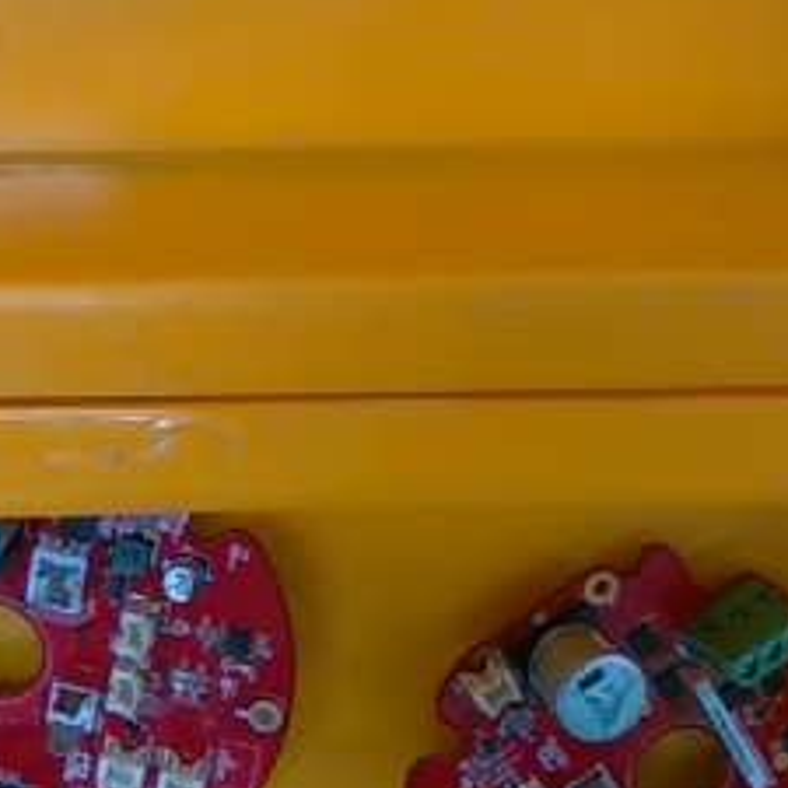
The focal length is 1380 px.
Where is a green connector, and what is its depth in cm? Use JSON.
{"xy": [754, 632], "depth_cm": 24.1}
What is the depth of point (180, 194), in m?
0.209
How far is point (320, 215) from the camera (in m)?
0.197
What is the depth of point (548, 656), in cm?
23.8
